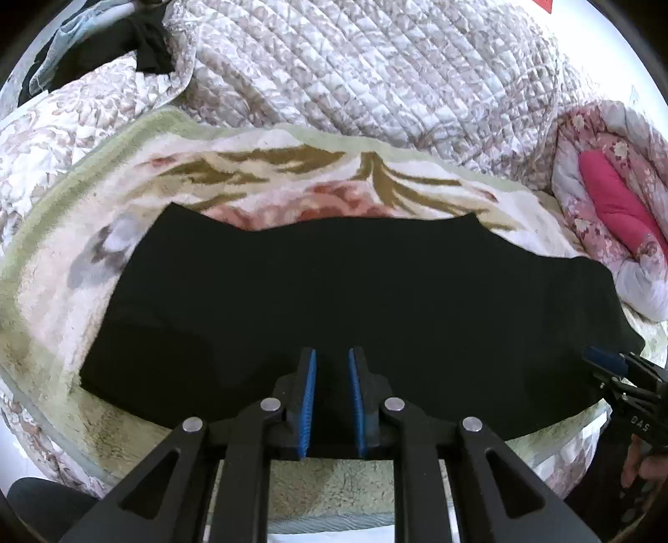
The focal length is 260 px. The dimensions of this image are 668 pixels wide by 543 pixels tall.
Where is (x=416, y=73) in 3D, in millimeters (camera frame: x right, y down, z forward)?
(161, -394, 332)

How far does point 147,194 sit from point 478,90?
1.817ft

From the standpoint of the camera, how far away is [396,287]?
17.9 centimetres

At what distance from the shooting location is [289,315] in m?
0.151

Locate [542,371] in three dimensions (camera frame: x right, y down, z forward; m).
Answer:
(0.170, 0.068, 0.145)

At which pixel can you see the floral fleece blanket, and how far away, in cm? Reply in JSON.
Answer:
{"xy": [292, 176], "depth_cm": 29.3}

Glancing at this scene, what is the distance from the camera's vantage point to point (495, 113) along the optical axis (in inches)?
13.57

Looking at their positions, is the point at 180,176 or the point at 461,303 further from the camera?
the point at 180,176

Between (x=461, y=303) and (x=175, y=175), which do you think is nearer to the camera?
(x=461, y=303)

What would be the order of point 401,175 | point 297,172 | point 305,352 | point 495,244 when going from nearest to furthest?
point 305,352, point 495,244, point 297,172, point 401,175

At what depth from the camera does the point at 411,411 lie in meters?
0.073

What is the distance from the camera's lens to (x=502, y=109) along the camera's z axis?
0.336 metres

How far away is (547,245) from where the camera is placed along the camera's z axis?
0.294m

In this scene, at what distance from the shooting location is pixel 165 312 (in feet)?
0.433

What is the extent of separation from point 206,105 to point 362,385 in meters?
0.516

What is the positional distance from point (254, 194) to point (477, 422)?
0.878 feet

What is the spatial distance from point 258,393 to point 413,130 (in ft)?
1.561

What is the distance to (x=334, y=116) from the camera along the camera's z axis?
1.253 ft
